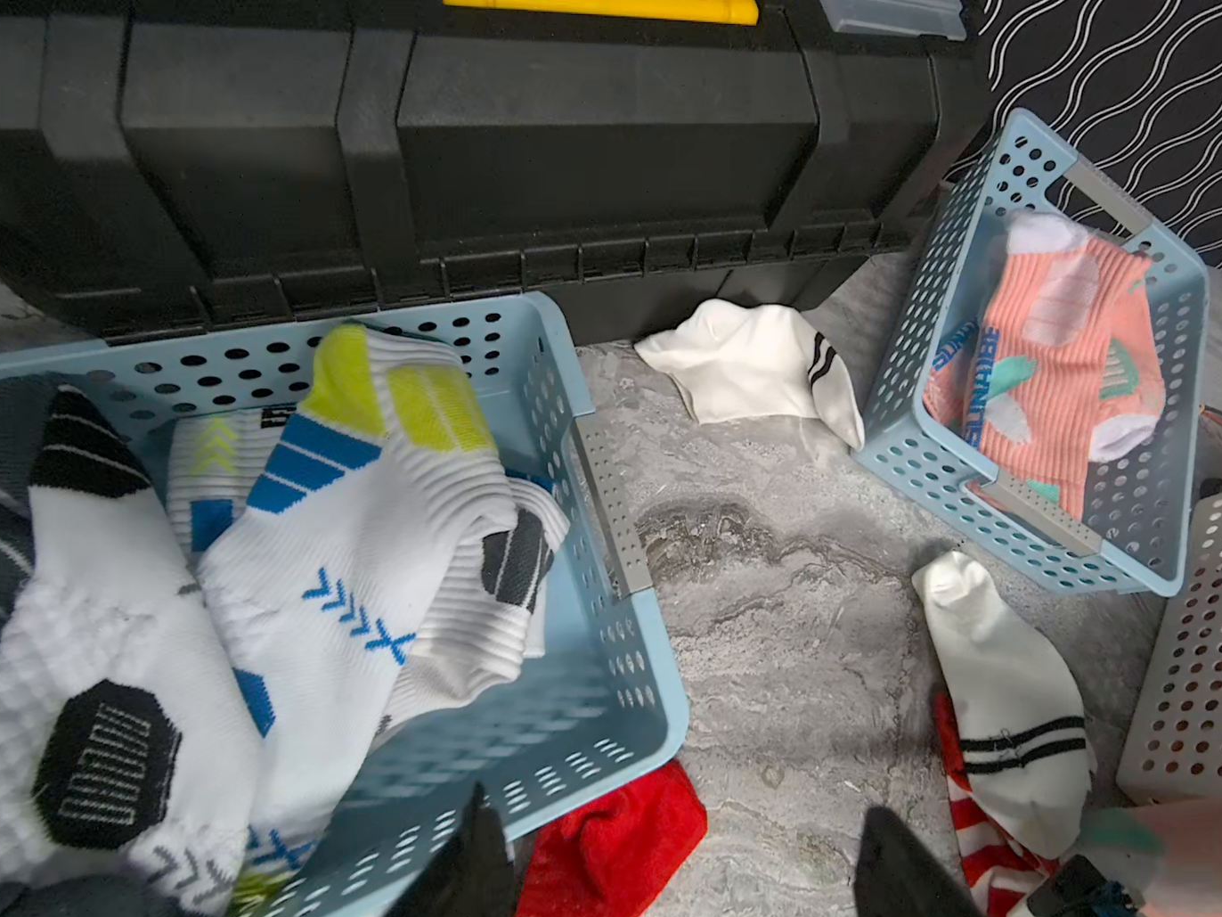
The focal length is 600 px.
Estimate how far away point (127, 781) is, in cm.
20.4
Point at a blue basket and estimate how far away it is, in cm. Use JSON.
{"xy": [1129, 528], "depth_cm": 41.7}
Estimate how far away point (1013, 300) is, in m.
0.429
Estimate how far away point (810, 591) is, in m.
0.381
